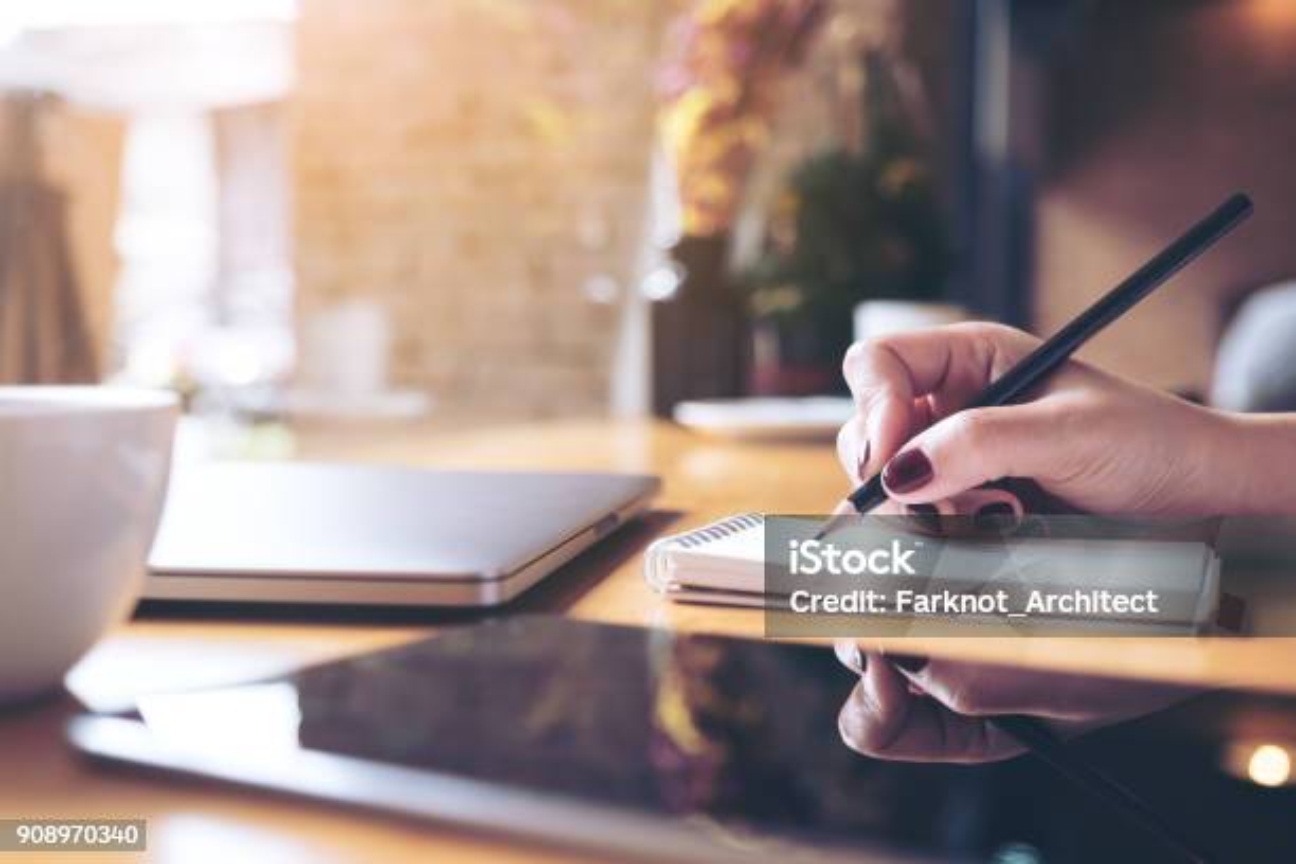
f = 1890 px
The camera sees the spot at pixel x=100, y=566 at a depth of 0.381 metres.
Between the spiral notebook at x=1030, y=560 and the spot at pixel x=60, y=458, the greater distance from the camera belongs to the spiral notebook at x=1030, y=560.
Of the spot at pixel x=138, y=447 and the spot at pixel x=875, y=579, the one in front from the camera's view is the spot at pixel x=138, y=447.
